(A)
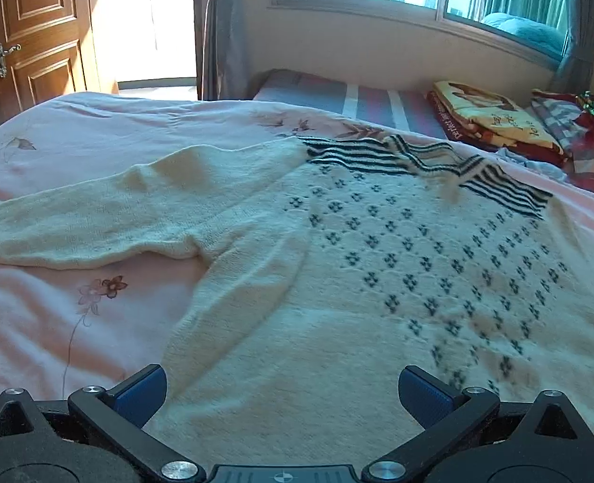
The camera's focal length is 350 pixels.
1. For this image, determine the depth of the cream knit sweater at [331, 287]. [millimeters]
about 252 mm
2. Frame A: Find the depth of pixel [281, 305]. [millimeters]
about 235 mm
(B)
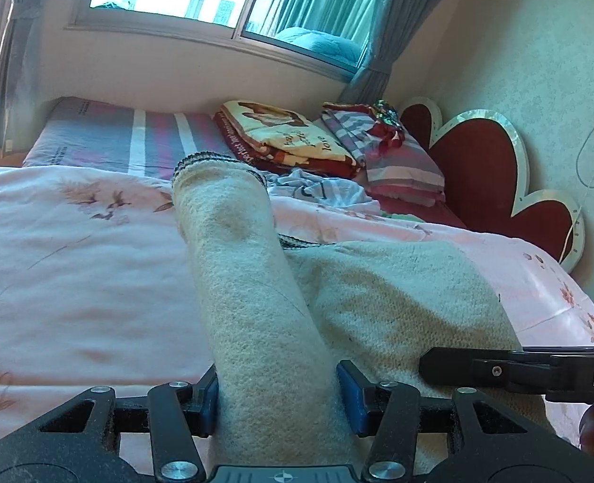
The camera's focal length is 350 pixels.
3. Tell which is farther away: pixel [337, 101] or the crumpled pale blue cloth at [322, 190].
pixel [337, 101]
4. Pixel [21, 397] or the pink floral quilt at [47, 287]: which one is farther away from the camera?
the pink floral quilt at [47, 287]
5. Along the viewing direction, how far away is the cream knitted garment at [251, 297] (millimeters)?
about 142 mm
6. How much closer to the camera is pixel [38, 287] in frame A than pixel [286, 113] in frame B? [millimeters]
1508 mm
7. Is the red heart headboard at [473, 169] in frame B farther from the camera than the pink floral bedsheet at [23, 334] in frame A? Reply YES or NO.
YES
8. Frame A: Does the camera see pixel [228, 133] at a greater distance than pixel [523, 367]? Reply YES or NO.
YES
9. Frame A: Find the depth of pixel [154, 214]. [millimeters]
about 300 mm
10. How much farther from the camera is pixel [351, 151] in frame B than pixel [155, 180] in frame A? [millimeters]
1272 mm
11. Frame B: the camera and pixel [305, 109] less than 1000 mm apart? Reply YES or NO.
NO
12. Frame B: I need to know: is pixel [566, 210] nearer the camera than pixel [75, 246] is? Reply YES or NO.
NO
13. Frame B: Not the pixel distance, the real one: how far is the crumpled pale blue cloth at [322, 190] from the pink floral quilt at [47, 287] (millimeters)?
about 966 mm
